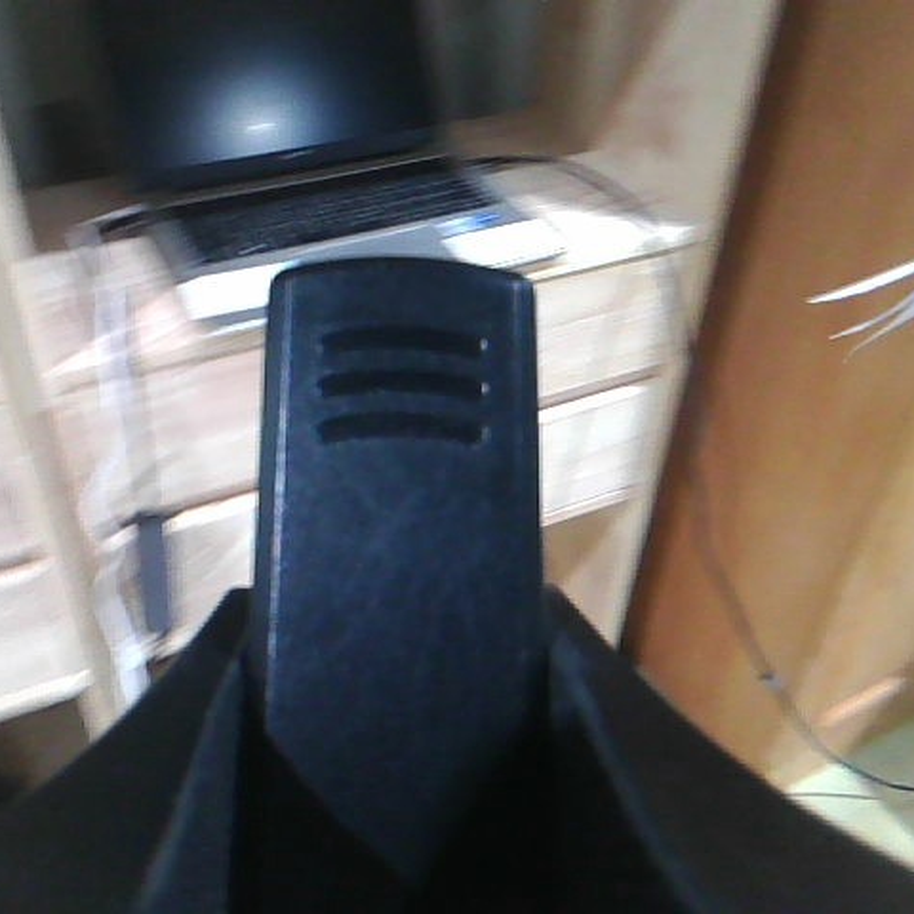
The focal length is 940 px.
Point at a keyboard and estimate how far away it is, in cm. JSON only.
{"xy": [336, 208], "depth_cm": 79.0}
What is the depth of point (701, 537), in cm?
113.8
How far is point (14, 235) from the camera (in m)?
0.561
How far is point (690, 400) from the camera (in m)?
1.088
